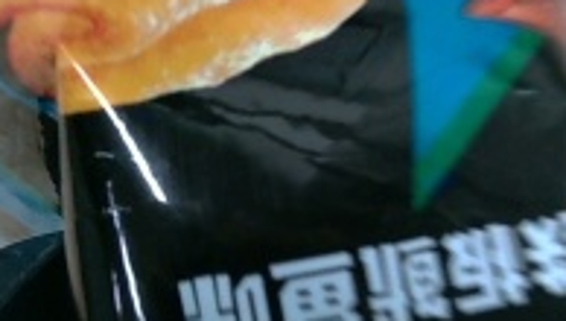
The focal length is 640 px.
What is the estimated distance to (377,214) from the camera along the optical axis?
48 mm

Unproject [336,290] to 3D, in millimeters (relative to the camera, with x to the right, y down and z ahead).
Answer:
(4, 9, 42)

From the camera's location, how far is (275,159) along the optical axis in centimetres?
4.8

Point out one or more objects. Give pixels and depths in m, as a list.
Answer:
- pack [322, 179]: 0.047 m

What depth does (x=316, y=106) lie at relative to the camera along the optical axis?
53mm

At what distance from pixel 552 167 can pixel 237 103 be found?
0.088 feet

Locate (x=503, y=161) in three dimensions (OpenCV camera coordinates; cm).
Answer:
(1.8, 0.0, 5.3)

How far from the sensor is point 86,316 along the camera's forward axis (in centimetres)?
4.4

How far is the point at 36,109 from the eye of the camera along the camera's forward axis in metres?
0.063

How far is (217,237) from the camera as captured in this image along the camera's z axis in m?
0.043

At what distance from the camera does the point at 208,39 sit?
0.178 feet

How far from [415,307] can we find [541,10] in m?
0.031

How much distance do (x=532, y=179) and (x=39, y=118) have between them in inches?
1.84

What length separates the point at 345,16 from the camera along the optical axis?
2.24 inches
